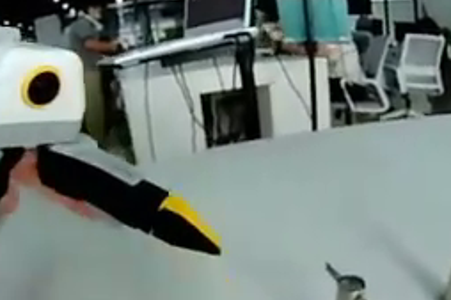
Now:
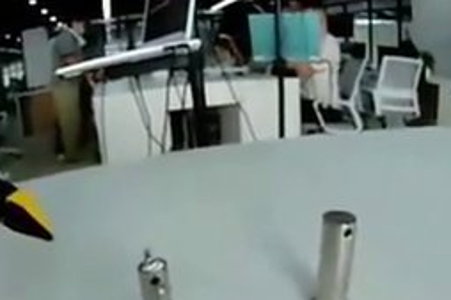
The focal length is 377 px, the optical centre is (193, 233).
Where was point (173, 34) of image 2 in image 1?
[226, 21]
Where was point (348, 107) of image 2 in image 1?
[375, 85]
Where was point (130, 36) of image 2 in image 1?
[147, 20]
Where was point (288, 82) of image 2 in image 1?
[318, 62]
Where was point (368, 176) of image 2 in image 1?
[439, 168]
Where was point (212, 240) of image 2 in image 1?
[325, 240]
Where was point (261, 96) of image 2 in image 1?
[292, 76]
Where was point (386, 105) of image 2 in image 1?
[410, 83]
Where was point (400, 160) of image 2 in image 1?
out of view
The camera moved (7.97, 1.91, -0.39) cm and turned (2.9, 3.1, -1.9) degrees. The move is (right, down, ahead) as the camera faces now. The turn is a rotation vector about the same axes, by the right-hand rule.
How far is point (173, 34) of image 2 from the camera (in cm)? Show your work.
Same point in image 1: (226, 21)
Lens distortion: too large to triangulate
Estimated depth ≈ 66.3 cm
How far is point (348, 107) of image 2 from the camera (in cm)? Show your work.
Same point in image 1: (375, 85)
Lens distortion: too large to triangulate
Estimated depth ≈ 258.0 cm
